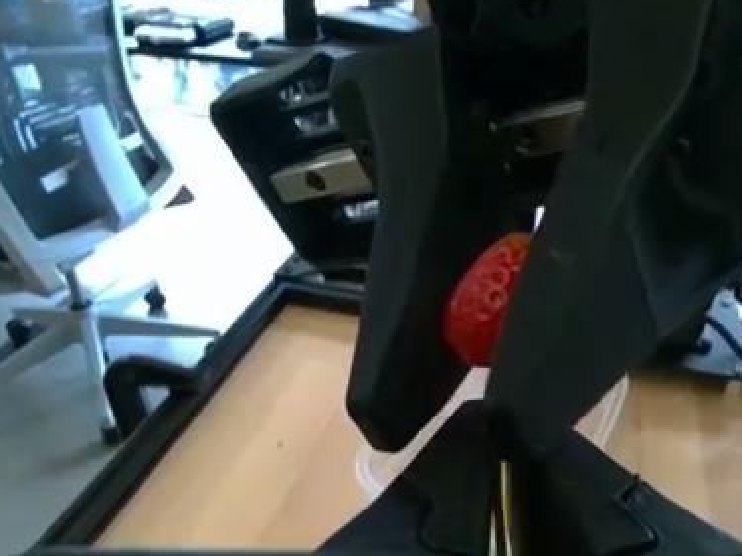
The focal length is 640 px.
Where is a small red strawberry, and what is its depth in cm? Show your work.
Position in the image: (485, 285)
Edges: (460, 357), (501, 239)
Size in pixels = √((501 − 460)² + (357 − 239)²) = 125 px
Actual size ≈ 2.3 cm
Distance = focal length × actual size / size in pixels = 640 × 2.3 / 125 = 11.8 cm
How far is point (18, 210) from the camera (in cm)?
131.7
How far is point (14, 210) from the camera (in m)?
1.303
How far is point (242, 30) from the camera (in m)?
1.823
